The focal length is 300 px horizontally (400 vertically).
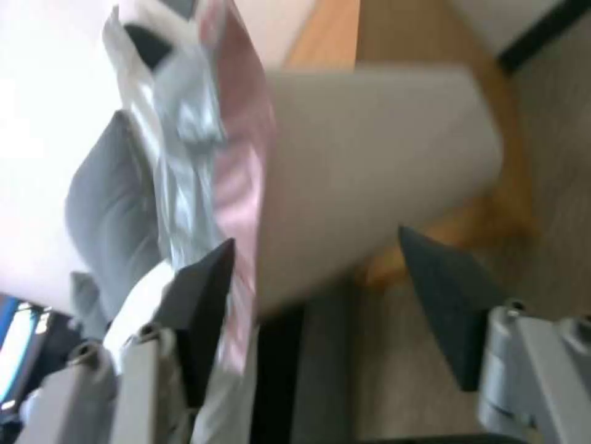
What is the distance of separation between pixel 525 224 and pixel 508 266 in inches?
2.71

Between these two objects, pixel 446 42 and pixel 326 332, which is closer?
pixel 446 42

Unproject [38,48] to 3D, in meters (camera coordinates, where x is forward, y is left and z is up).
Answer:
(0.867, 0.757, 0.390)

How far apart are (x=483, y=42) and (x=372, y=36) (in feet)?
1.35

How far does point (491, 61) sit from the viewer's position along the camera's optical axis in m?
0.68

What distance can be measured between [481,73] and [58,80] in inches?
46.93

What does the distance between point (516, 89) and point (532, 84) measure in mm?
33

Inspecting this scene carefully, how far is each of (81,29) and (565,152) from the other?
114.9cm

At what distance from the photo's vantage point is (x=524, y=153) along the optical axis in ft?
2.00

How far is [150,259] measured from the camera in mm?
707

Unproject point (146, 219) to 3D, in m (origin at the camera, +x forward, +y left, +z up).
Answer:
(0.730, 0.366, 0.010)

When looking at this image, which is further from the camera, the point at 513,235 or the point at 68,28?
the point at 68,28

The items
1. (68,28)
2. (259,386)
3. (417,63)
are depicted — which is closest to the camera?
(417,63)

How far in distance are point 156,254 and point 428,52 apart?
657 millimetres

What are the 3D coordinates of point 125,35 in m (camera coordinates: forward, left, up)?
(0.728, 0.420, 0.350)

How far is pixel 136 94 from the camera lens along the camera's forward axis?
0.75 metres

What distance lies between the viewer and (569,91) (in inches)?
22.24

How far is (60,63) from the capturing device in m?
0.89

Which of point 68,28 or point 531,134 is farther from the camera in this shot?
point 68,28

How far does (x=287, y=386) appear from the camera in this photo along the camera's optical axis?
66.1 centimetres

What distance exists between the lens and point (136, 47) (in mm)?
767

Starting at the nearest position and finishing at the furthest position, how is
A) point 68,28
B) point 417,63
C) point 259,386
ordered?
point 417,63 < point 259,386 < point 68,28

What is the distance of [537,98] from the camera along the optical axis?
0.62 meters
